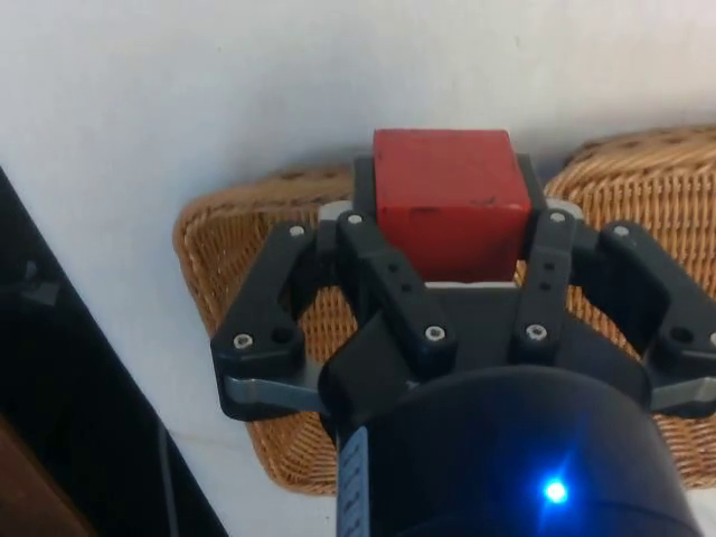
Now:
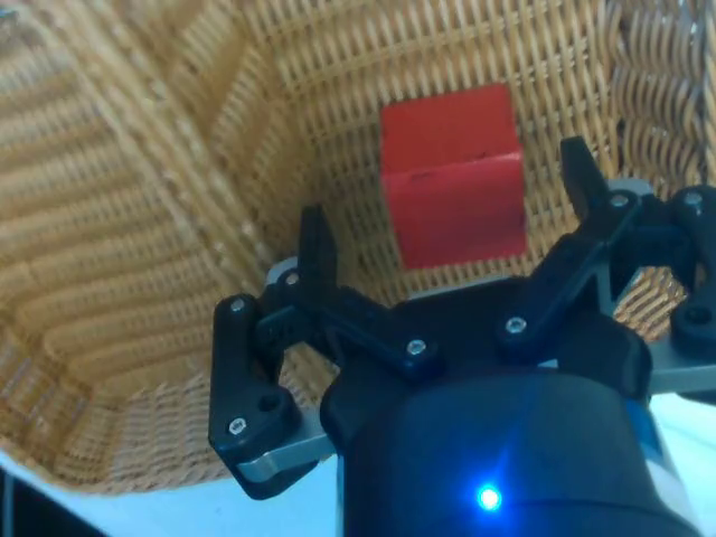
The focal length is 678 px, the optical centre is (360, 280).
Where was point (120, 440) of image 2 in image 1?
[325, 452]
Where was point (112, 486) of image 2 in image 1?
[318, 486]
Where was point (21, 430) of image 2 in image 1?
[274, 433]
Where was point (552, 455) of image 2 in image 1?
on the gripper
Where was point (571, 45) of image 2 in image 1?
out of view
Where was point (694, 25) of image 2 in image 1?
out of view
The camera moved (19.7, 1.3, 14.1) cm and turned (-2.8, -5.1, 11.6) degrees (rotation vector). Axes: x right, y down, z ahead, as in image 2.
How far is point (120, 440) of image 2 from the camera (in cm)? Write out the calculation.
Match in image 1: (325, 452)
Lens distortion: small
With the camera's turn undone = (325, 452) rotated by (2.8, 5.1, -11.6) degrees = (417, 415)
Shift in x = 417 - 120 = 297 px
Pixels from centre = 417 - 360 = 57 px
Depth = (focal length · move right - pixels from centre · move ahead) / shift = (678 · 19.7 - 57 · 14.1) / 297 = (13356.6 - 803.7) / 297 = 12552.9 / 297 = 42.3 cm
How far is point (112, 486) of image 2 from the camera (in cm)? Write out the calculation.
Match in image 1: (318, 486)
Lens distortion: small
With the camera's turn undone = (318, 486) rotated by (2.8, 5.1, -11.6) degrees = (417, 449)
Shift in x = 417 - 112 = 305 px
Pixels from centre = 417 - 360 = 57 px
Depth = (focal length · move right - pixels from centre · move ahead) / shift = (678 · 19.7 - 57 · 14.1) / 305 = (13356.6 - 803.7) / 305 = 12552.9 / 305 = 41.2 cm
